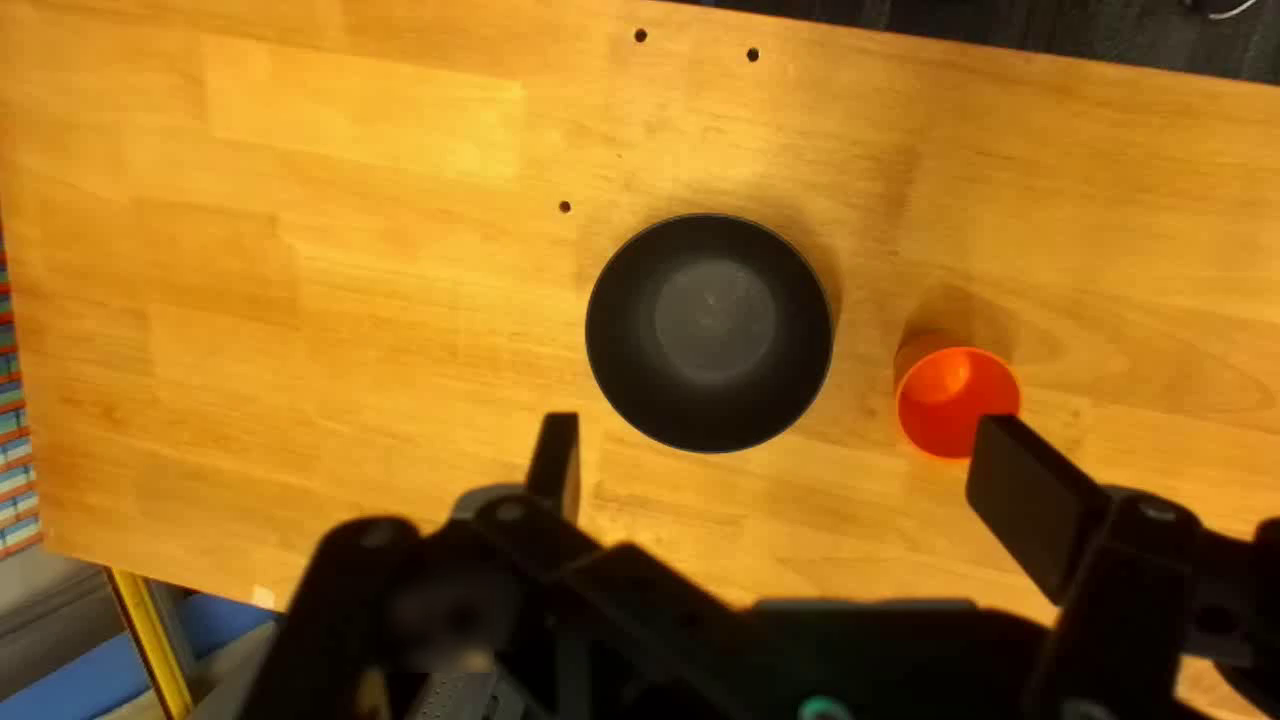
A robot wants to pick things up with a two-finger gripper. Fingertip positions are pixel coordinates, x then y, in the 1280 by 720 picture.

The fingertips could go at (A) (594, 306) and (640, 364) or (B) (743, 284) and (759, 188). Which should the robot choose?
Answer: B

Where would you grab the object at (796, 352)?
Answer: [[697, 180], [707, 287]]

